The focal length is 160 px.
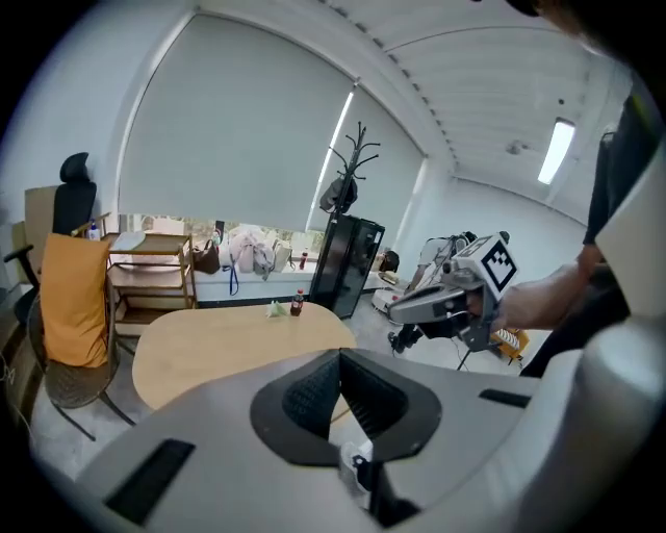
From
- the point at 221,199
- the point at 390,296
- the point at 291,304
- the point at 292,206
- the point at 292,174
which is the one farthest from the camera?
the point at 390,296

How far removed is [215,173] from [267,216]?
22.52 inches

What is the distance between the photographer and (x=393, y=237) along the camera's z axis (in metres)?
2.63

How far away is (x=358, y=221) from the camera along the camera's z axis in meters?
1.25

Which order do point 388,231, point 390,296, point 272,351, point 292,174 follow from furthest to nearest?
point 388,231 → point 390,296 → point 292,174 → point 272,351

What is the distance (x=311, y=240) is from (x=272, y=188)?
75.8 centimetres

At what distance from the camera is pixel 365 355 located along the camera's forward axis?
0.317 feet

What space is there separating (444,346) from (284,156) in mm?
2799

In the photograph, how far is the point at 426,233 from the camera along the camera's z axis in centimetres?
281.4

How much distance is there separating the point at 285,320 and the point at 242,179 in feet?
3.80

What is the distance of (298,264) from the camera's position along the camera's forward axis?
1709mm

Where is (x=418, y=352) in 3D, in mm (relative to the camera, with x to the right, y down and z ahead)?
(929, 932, 1493)

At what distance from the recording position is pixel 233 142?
0.90m

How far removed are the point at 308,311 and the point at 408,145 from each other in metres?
2.65

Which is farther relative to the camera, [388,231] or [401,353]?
[388,231]

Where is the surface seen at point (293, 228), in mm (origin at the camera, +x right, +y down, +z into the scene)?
(-416, -407, 1553)

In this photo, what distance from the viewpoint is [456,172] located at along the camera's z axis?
254.8 cm

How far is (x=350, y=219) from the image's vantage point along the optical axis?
1.25 meters

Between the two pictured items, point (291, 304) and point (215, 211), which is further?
point (215, 211)

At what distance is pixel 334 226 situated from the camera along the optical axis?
1.22 metres

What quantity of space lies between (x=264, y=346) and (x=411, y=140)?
3013 mm

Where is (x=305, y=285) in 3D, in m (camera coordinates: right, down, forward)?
(-0.320, 0.193, 1.692)

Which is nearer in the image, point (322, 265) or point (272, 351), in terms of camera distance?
point (272, 351)
